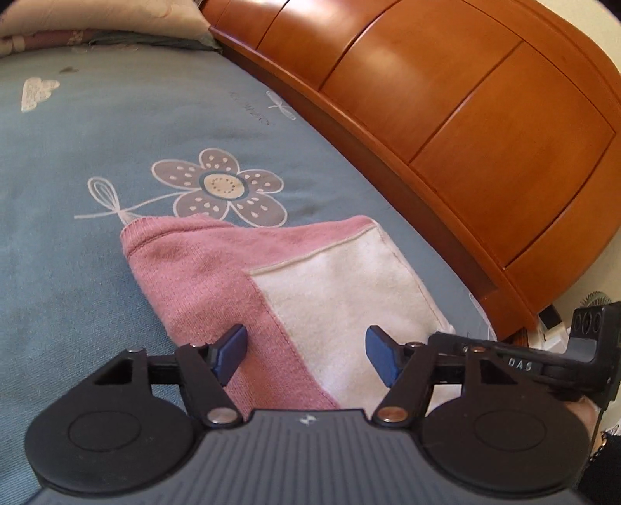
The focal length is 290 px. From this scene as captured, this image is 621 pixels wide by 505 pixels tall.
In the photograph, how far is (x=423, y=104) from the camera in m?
0.443

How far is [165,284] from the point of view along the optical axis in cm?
16.0

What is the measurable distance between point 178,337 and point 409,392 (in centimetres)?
13.1

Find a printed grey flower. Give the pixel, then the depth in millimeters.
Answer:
(223, 187), 316 millimeters

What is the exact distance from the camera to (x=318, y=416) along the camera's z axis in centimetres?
6.0

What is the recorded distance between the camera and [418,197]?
1.589ft

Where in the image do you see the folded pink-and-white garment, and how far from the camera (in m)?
(287, 288), 0.199 m

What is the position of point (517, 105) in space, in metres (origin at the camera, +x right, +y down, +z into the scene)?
(0.367, -0.274, 0.349)

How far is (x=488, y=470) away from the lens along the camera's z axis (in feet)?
0.120

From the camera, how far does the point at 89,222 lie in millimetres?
195

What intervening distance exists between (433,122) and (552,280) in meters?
0.355

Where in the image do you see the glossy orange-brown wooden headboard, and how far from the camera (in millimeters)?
(466, 128), 412 millimeters

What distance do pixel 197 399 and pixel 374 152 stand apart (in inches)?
20.56

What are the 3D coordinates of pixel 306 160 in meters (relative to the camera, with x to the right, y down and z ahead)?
(-0.001, -0.165, 0.449)

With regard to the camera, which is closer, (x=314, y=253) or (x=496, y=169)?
(x=314, y=253)

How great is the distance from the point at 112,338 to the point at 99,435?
5.62 inches

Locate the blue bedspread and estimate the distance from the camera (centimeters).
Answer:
(97, 155), 23.8 centimeters

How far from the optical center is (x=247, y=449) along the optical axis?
49mm

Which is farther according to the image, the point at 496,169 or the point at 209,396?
the point at 496,169

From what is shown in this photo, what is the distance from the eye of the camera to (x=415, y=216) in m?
0.500

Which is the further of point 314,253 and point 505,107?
point 505,107
